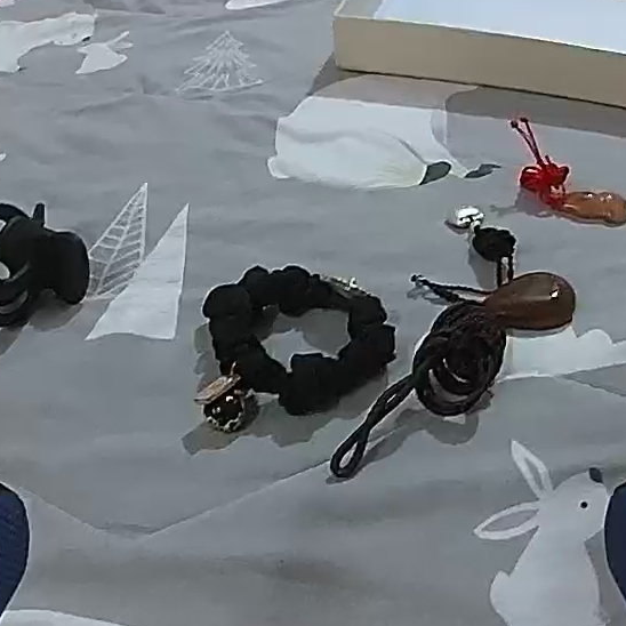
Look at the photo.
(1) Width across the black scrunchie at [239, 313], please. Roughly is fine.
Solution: About 65 millimeters.
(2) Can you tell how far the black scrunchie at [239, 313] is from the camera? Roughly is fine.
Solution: About 245 millimeters.
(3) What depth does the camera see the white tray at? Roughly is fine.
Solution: About 480 millimeters.
